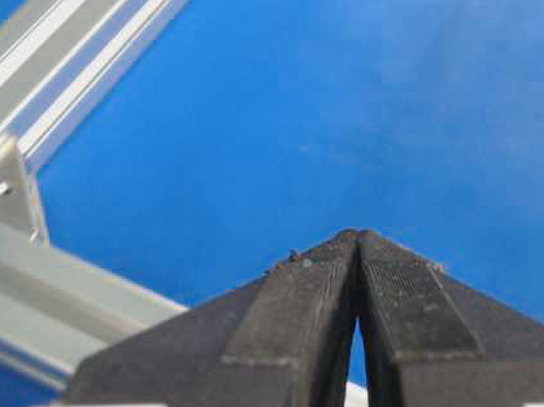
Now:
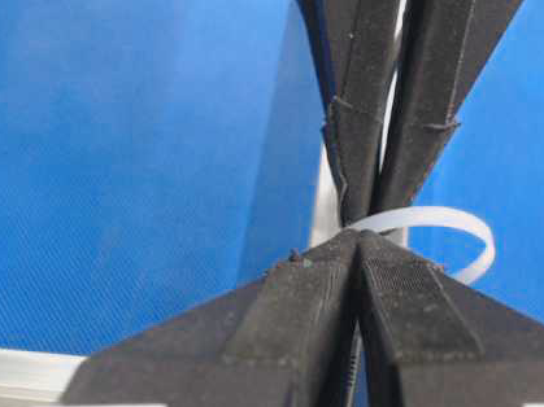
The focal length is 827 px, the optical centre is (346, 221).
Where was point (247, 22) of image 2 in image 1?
out of view
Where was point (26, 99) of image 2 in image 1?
[463, 149]
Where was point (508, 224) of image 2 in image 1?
out of view
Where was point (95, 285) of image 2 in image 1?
hidden
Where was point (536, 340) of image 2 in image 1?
on the gripper
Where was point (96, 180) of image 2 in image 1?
[528, 260]
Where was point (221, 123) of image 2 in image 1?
out of view
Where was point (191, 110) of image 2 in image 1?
out of view
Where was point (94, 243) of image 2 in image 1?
hidden
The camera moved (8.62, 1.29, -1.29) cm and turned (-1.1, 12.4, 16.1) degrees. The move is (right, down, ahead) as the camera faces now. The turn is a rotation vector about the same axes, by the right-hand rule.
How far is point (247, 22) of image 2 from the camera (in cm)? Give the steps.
Same point in image 1: out of view, so can't triangulate
Estimated depth ≈ 33.1 cm
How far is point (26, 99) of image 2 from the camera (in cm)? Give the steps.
Same point in image 1: (463, 149)
Lens distortion: small
With the camera's turn undone = (463, 149) rotated by (1.1, -12.4, -16.1) degrees = (259, 129)
Parallax in x = 259 - 26 = 233 px
Pixels from centre = 259 - 346 = -87 px
Depth = (focal length × move right - pixels from centre × move ahead) / parallax = (827 × 8.62 - (-87) × (-1.29)) / 233 = (7128.74 - 112.23) / 233 = 7016.51 / 233 = 30.1 cm
